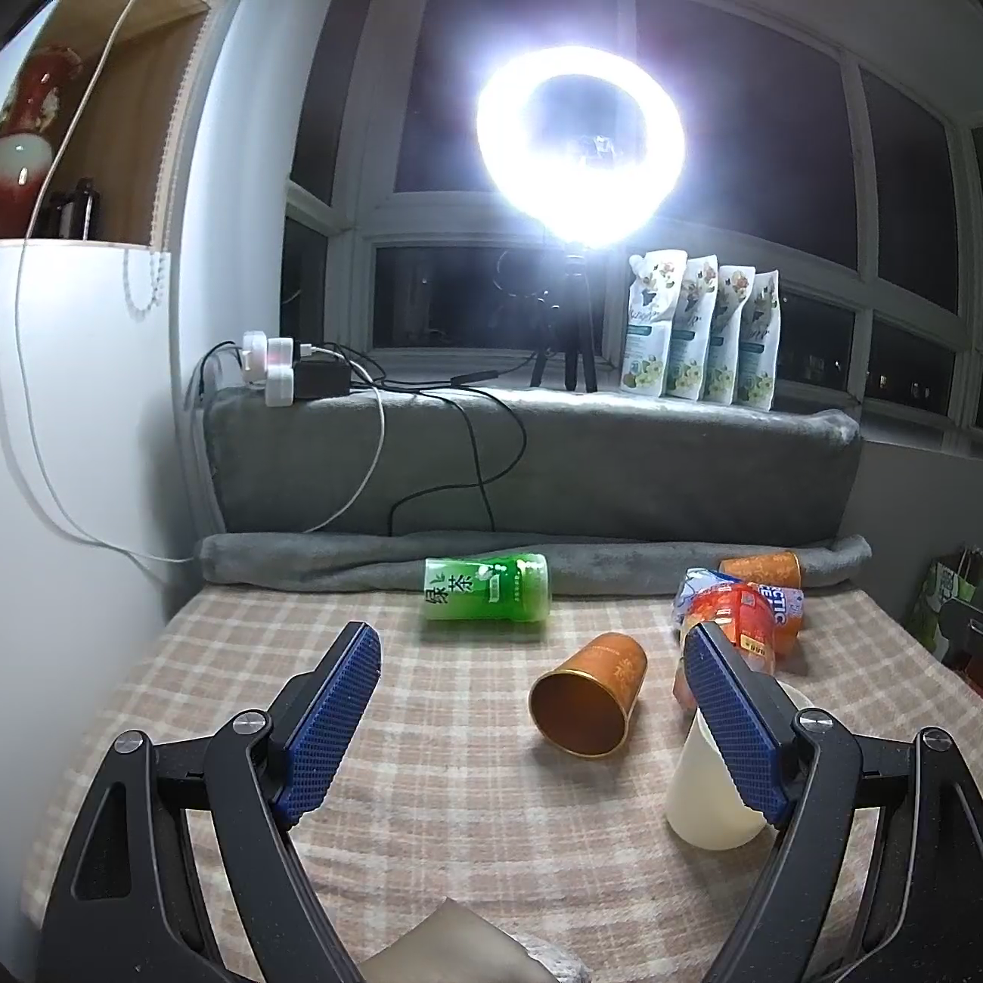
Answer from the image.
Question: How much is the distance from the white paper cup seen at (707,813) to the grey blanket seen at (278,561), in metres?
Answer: A string stretched from the white paper cup seen at (707,813) to the grey blanket seen at (278,561) would measure 0.451 m.

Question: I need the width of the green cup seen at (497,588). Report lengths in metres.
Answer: The estimated width of the green cup seen at (497,588) is 0.056 m.

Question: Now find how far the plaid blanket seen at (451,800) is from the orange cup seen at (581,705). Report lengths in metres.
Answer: A string stretched from the orange cup seen at (581,705) to the plaid blanket seen at (451,800) would measure 0.122 m.

